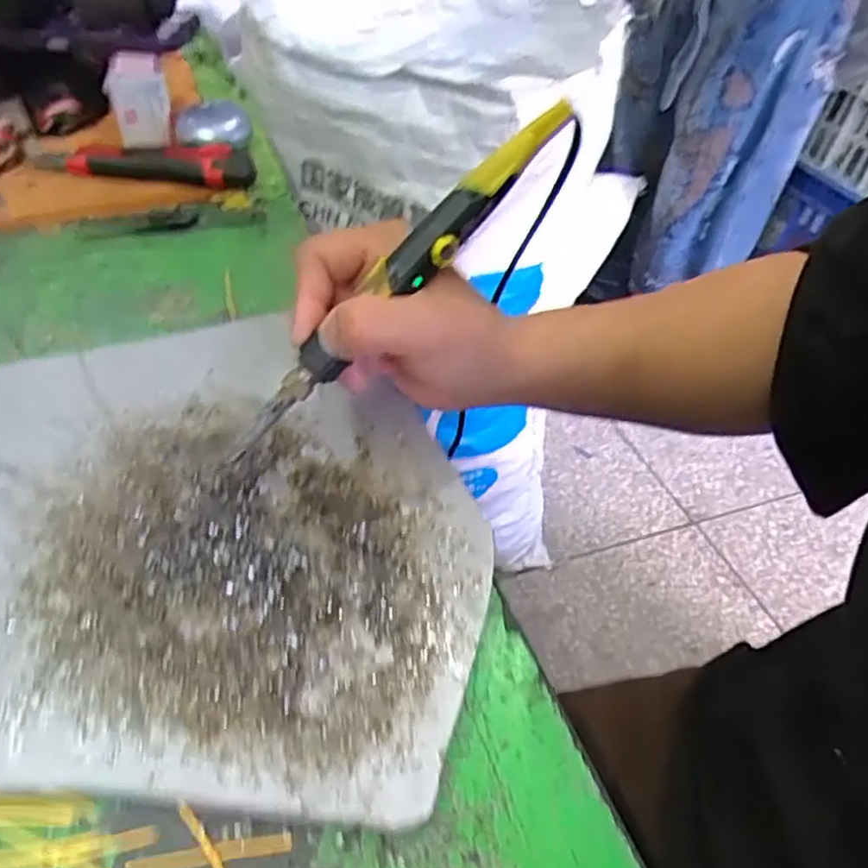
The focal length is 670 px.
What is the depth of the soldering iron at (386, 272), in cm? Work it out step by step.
Edge pixels: (231, 463), (579, 122)
Actual size across the view ~ 20.0 cm
Size in the image = sqrt((579 - 231)**2 + (463 - 122)**2) = 487 px
Depth = focal length * actual size / size in the image = 670 * 20.0 / 487 = 27.5 cm
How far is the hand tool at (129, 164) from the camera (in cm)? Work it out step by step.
Edge pixels: (35, 167), (255, 167)
Actual size across the view ~ 16.7 cm
Size in the image = 255 - 35 = 220 px
Depth = focal length * actual size / size in the image = 670 * 16.7 / 220 = 50.9 cm
